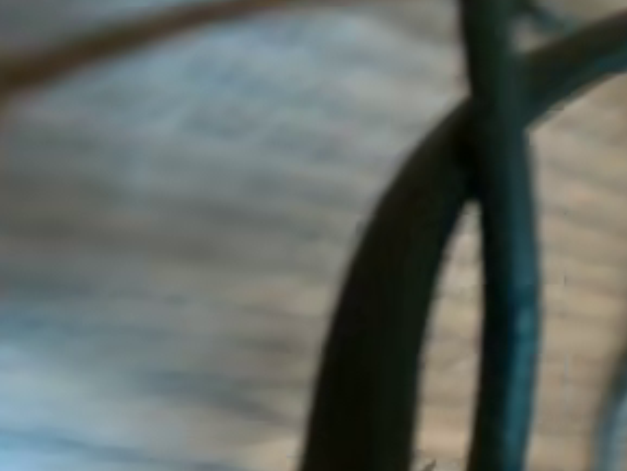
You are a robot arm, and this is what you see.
(1) In this picture, how far from the camera is the spot at pixel (72, 224)?
Solution: 109mm
(2) Tell me how far into the scene the spot at pixel (133, 287) sits, measured from the camera.
Solution: 115mm
(3) Depth estimate for the spot at pixel (226, 315), please.
Solution: 123mm
